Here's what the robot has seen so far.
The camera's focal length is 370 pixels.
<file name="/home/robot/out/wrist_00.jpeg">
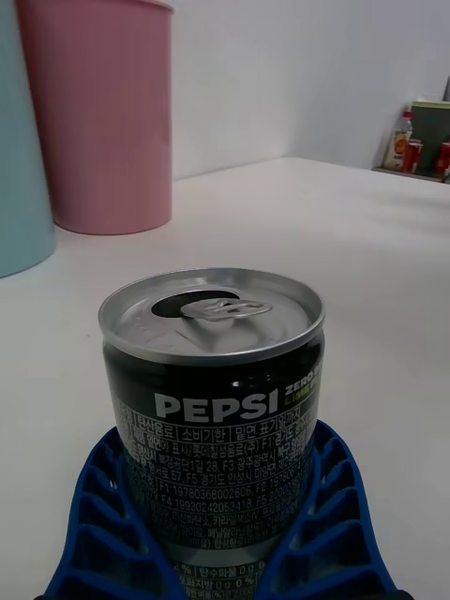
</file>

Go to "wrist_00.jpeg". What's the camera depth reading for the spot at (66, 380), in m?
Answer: 0.227
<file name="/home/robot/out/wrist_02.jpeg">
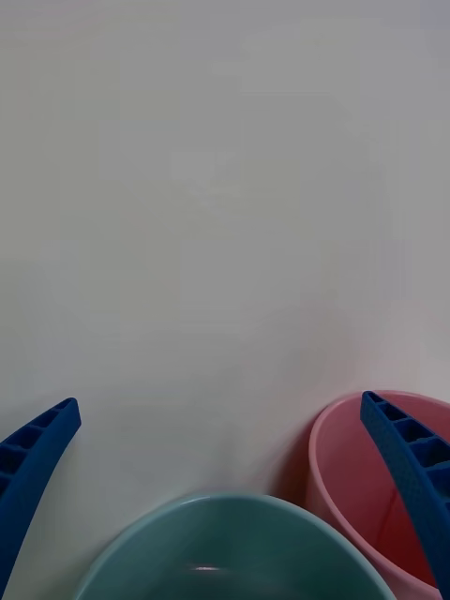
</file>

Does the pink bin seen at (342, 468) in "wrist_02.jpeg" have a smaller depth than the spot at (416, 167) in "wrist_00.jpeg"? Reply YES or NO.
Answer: YES.
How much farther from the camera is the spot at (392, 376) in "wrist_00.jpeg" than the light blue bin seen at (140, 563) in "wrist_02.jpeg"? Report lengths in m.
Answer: 0.037
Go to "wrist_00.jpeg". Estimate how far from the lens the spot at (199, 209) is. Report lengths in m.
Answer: 0.526
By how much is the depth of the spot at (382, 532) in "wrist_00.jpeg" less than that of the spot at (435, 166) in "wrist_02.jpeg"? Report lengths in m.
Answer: 0.119
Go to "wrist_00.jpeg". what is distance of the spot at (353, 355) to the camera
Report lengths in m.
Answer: 0.261
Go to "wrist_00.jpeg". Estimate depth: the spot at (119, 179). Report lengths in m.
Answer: 0.401
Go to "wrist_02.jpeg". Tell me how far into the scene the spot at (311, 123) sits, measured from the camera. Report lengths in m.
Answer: 0.191
